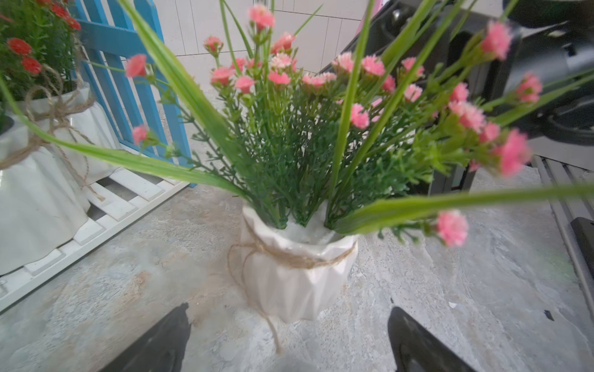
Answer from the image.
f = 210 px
please estimate depth for the spot at 57,315
Options: 30.8 cm | 14.4 cm | 65.8 cm | 6.7 cm
14.4 cm
please estimate depth for the spot at 273,335
Options: 60.5 cm | 29.7 cm | 14.6 cm
14.6 cm
please estimate depth for the spot at 178,190
Options: 24.0 cm | 52.9 cm
24.0 cm
please estimate depth for the spot at 341,274
Options: 12.4 cm | 24.2 cm
12.4 cm
please estimate depth for the spot at 76,56
Options: 17.1 cm | 29.9 cm | 9.7 cm
17.1 cm
please estimate depth for the spot at 262,326
Options: 25.6 cm | 14.9 cm | 43.8 cm | 75.0 cm
14.9 cm
What's the z-distance of the spot at 184,341 from the camera?
Options: 15.3 cm | 8.4 cm | 4.6 cm | 2.5 cm
8.4 cm
